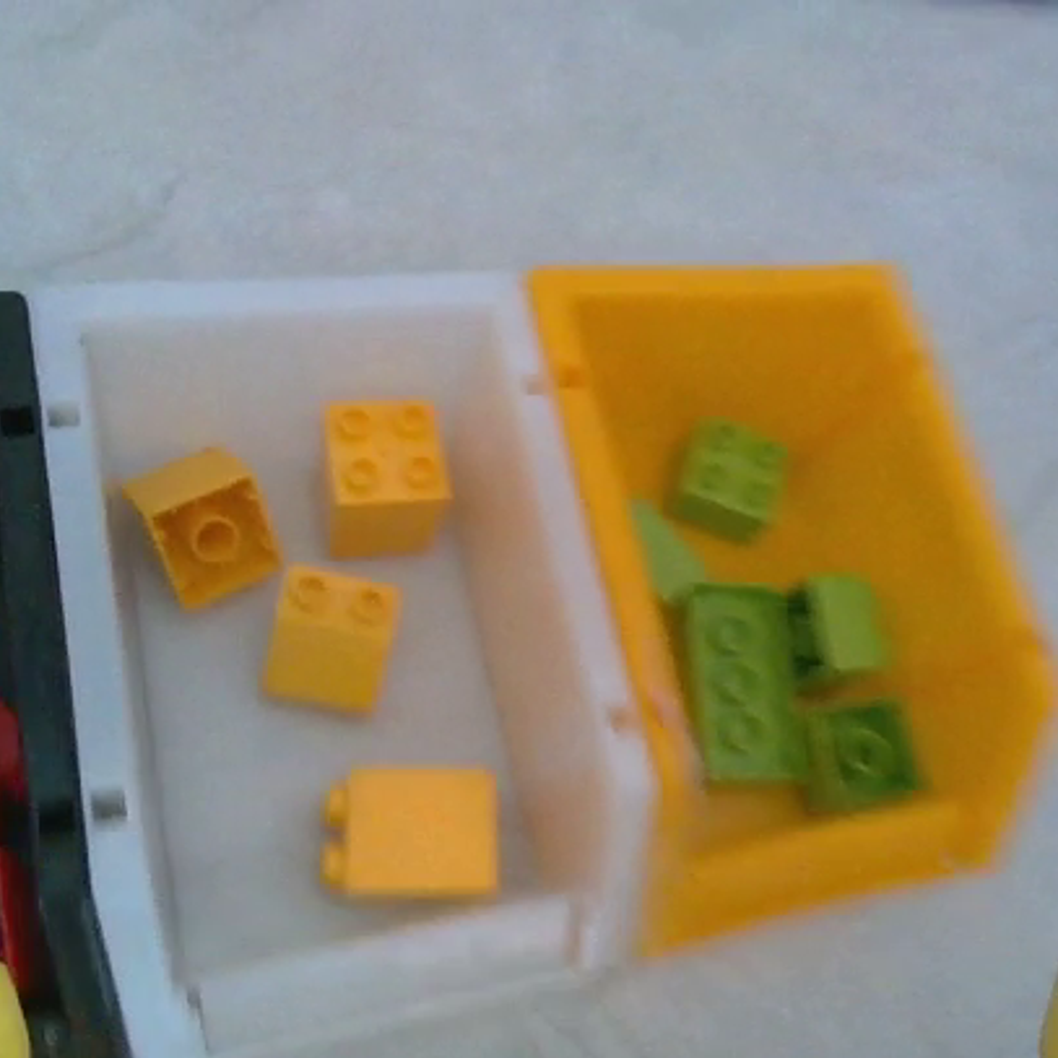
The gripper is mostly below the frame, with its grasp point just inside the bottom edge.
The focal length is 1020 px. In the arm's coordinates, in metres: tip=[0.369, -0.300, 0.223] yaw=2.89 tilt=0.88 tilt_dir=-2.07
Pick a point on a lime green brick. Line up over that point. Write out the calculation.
Lime green brick: pixel (731, 479)
Going straight down, the gripper lands at: (330, 1032)
Gap right in the image ≈ 0.121 m
Gap up in the image ≈ 0.168 m
Image right, in the arm's axes = (cos(yaw), sin(yaw)) = (cos(2.89), sin(2.89)) = (-0.969, 0.249)
Image up, in the arm's axes = (-sin(yaw), cos(yaw)) = (-0.249, -0.969)
Move = gap right × image right + gap up × image up = 0.121 × (-0.969, 0.249) + 0.168 × (-0.249, -0.969) = (-0.159, -0.133) m
Goal = tip + move = (0.369, -0.300) + (-0.159, -0.133) = (0.210, -0.433) m
Length of the move = √((-0.159)² + (-0.133)²) = 0.207 m
Lined up before moving (within 0.02 m)? 0.207 ≥ 0.02, so no
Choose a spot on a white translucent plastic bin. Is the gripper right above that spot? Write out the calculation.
White translucent plastic bin: pixel (505, 708)
Going straight down, the gripper lands at: (330, 1032)
Gap right in the image ≈ 0.047 m
Gap up in the image ≈ 0.089 m
Image right, in the arm's axes = (cos(yaw), sin(yaw)) = (cos(2.89), sin(2.89)) = (-0.969, 0.249)
Image up, in the arm's axes = (-sin(yaw), cos(yaw)) = (-0.249, -0.969)
Move = gap right × image right + gap up × image up = 0.047 × (-0.969, 0.249) + 0.089 × (-0.249, -0.969) = (-0.068, -0.075) m
Goal = tip + move = (0.369, -0.300) + (-0.068, -0.075) = (0.301, -0.375) m
Length of the move = √((-0.068)² + (-0.075)²) = 0.101 m
Lined up (within 0.02 m)? 0.101 ≥ 0.02, so no
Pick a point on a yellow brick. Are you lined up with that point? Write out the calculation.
Yellow brick: pixel (386, 456)
Going straight down, the gripper lands at: (330, 1032)
Gap right in the image ≈ 0.005 m
Gap up in the image ≈ 0.149 m
Image right, in the arm's axes = (cos(yaw), sin(yaw)) = (cos(2.89), sin(2.89)) = (-0.969, 0.249)
Image up, in the arm's axes = (-sin(yaw), cos(yaw)) = (-0.249, -0.969)
Move = gap right × image right + gap up × image up = 0.005 × (-0.969, 0.249) + 0.149 × (-0.249, -0.969) = (-0.042, -0.143) m
Goal = tip + move = (0.369, -0.300) + (-0.042, -0.143) = (0.327, -0.443) m
Length of the move = √((-0.042)² + (-0.143)²) = 0.149 m
Lined up (within 0.02 m)? 0.149 ≥ 0.02, so no
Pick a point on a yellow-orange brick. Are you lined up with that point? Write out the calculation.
Yellow-orange brick: pixel (334, 630)
Going straight down, the gripper lands at: (330, 1032)
Gap right in the image ≈ -0.005 m
Gap up in the image ≈ 0.101 m
Image right, in the arm's axes = (cos(yaw), sin(yaw)) = (cos(2.89), sin(2.89)) = (-0.969, 0.249)
Image up, in the arm's axes = (-sin(yaw), cos(yaw)) = (-0.249, -0.969)
Move = gap right × image right + gap up × image up = -0.005 × (-0.969, 0.249) + 0.101 × (-0.249, -0.969) = (-0.020, -0.099) m
Goal = tip + move = (0.369, -0.300) + (-0.020, -0.099) = (0.349, -0.399) m
Length of the move = √((-0.020)² + (-0.099)²) = 0.101 m
Lined up (within 0.02 m)? 0.101 ≥ 0.02, so no
